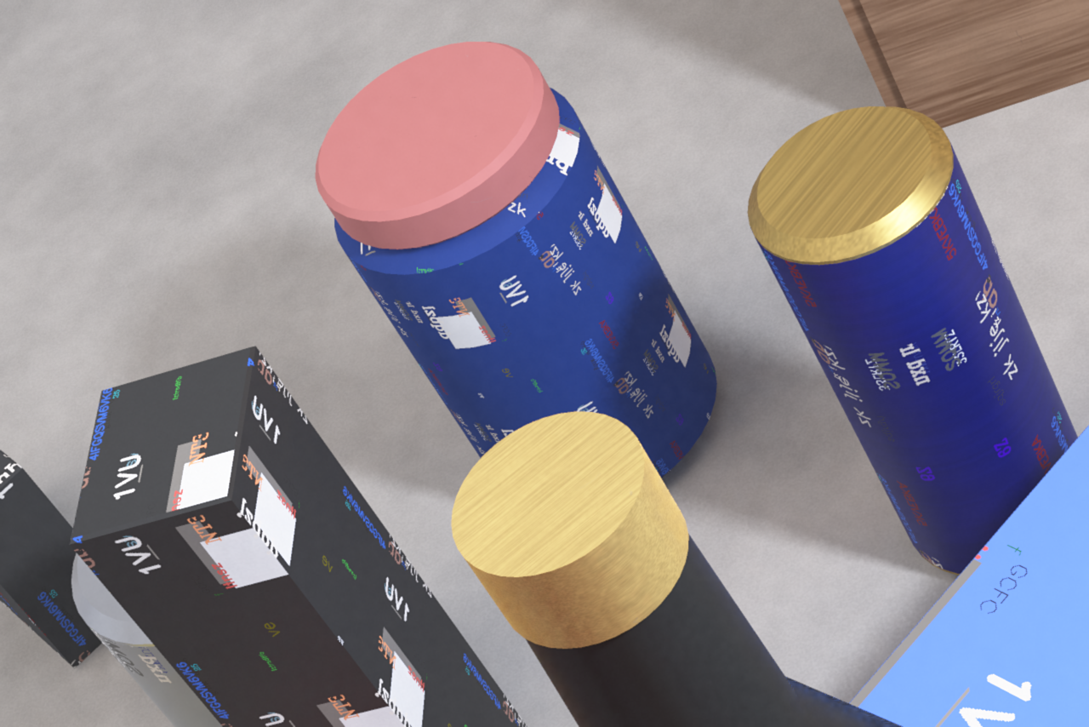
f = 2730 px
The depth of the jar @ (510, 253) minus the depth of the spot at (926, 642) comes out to 4.3 inches.
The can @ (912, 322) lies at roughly 26.3 inches from the camera.
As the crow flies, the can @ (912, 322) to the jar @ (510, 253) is 5.0 inches.
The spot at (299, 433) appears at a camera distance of 24.3 inches.
